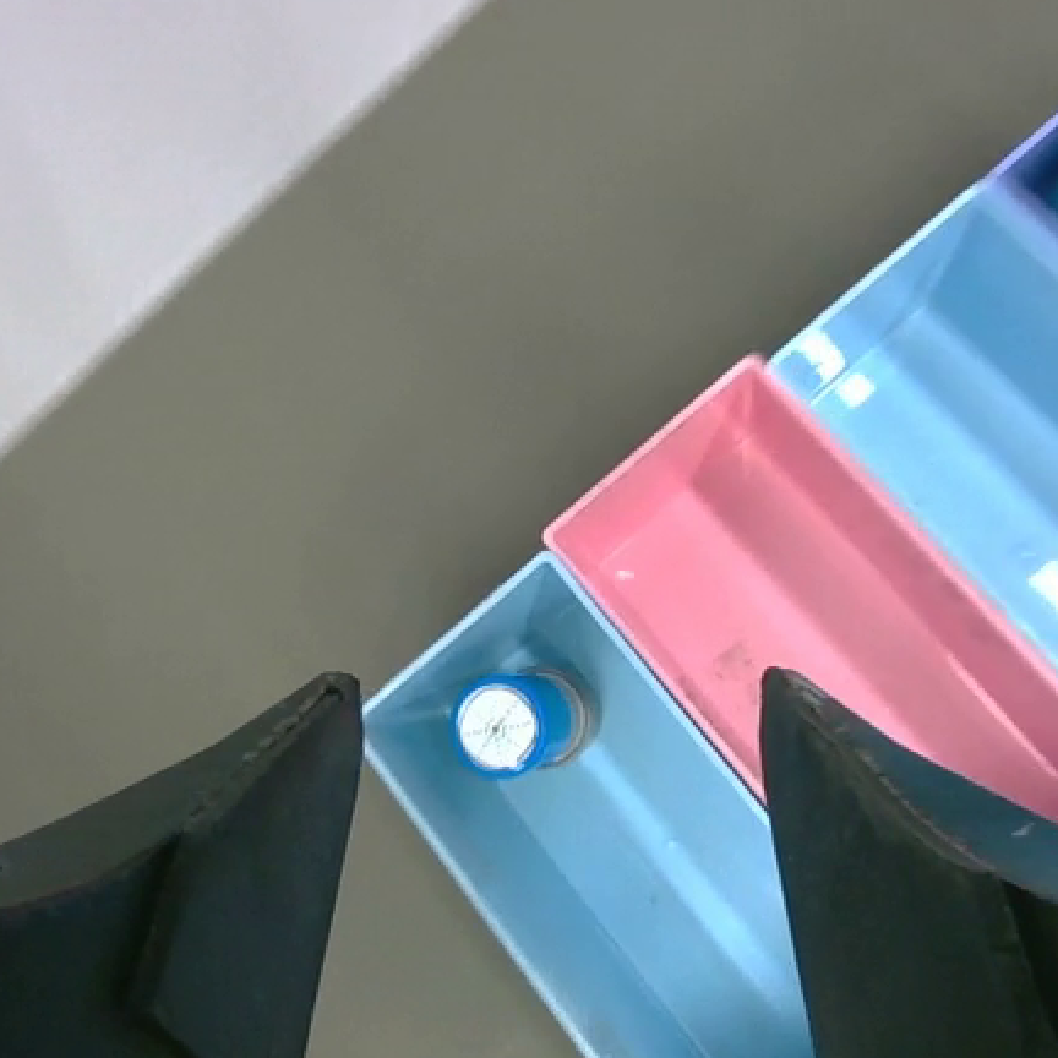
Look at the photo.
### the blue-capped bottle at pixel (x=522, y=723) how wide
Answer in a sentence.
The blue-capped bottle at pixel (x=522, y=723) has a width of 0.026 m.

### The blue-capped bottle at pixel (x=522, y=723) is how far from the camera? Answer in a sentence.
The depth of the blue-capped bottle at pixel (x=522, y=723) is 0.254 m.

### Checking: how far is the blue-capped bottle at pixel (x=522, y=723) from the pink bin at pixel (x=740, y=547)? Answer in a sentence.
The 3D distance between the blue-capped bottle at pixel (x=522, y=723) and the pink bin at pixel (x=740, y=547) comes to 0.103 m.

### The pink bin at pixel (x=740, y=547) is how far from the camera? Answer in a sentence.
The pink bin at pixel (x=740, y=547) sits 0.314 m from the camera.

